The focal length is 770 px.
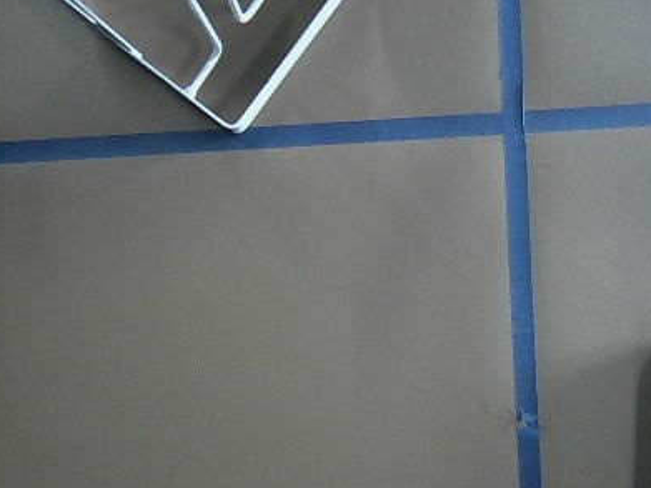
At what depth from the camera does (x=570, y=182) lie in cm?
34.1

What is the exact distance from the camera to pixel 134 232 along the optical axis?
0.350 meters

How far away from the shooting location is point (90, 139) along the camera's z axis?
35.3cm

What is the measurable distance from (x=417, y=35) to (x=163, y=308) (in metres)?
0.165

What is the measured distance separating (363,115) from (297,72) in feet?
0.115

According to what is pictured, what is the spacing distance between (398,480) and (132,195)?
0.175 m

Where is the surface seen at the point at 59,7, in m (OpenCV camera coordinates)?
(-0.118, -0.104, 0.355)

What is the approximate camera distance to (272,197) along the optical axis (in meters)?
0.348

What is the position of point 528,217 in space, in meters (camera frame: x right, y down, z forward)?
(0.090, -0.012, 0.342)

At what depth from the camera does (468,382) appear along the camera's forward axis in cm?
34.1

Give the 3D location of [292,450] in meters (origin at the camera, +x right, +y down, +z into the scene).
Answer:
(-0.015, 0.093, 0.344)

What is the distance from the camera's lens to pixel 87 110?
0.353m

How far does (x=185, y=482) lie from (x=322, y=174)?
0.497 ft

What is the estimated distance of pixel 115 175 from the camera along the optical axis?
1.154 feet

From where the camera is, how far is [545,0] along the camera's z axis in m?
0.344

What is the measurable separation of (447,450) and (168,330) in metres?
0.136

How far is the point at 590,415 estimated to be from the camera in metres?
0.338

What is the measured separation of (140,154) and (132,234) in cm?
3.6
